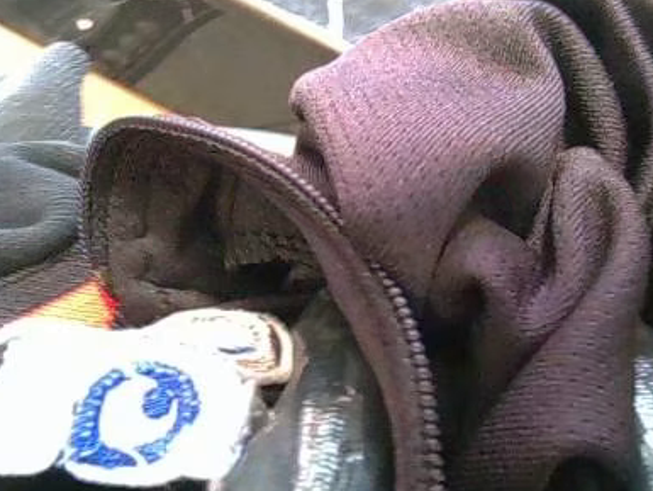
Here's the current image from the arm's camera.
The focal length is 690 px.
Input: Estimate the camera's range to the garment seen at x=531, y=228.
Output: 7.8 cm
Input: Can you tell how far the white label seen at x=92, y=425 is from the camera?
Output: 7.3 cm
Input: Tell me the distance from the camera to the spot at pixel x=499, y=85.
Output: 7.8 cm
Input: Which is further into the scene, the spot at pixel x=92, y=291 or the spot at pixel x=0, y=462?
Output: the spot at pixel x=92, y=291
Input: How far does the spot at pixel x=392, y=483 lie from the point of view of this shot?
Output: 6.1 cm
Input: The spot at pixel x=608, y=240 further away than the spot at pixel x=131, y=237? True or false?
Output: false
